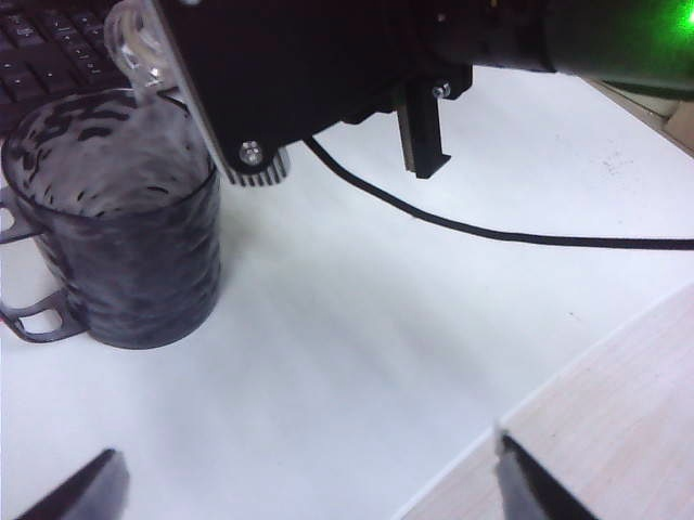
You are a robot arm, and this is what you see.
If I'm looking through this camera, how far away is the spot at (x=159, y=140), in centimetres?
23.1 centimeters
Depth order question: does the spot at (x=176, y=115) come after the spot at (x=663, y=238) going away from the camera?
No
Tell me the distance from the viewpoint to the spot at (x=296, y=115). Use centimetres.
13.4 centimeters
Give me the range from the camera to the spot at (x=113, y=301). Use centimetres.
21.0 centimeters
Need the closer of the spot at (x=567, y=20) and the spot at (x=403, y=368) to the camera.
The spot at (x=567, y=20)
